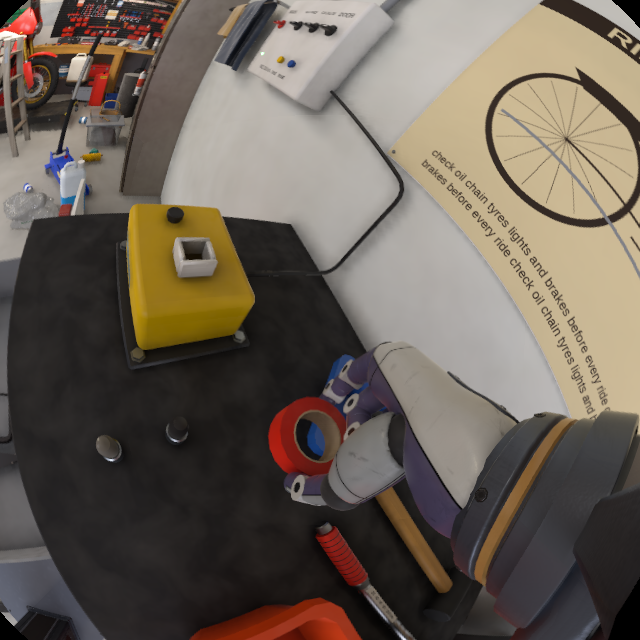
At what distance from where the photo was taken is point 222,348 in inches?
12.07

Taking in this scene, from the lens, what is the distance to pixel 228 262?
11.01 inches

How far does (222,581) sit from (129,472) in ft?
0.469

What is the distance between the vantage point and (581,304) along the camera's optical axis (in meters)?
0.210

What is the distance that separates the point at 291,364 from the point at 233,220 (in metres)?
0.305

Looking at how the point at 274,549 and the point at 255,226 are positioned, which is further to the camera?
the point at 255,226

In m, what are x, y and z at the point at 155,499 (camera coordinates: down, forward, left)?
(0.171, 0.172, 0.157)

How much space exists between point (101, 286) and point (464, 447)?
0.378 meters

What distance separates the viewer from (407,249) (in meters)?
0.391

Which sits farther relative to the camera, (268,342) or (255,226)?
(255,226)

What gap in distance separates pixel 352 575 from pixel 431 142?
1.981 ft

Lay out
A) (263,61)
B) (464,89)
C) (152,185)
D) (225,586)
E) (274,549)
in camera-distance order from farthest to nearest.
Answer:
1. (152,185)
2. (263,61)
3. (464,89)
4. (274,549)
5. (225,586)

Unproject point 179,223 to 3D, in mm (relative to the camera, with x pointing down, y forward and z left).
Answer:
(-116, 267, 168)

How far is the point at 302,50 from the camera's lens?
368 mm

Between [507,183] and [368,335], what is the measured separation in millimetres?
344

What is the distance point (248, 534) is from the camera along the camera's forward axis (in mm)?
199

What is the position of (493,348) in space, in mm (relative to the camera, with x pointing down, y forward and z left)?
(40, 312, -245)

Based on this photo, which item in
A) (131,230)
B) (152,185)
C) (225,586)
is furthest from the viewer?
(152,185)

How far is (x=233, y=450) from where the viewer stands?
0.249 meters

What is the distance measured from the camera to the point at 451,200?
0.321m

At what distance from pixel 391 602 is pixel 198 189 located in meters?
1.447

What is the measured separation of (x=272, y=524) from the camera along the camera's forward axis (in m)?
0.219
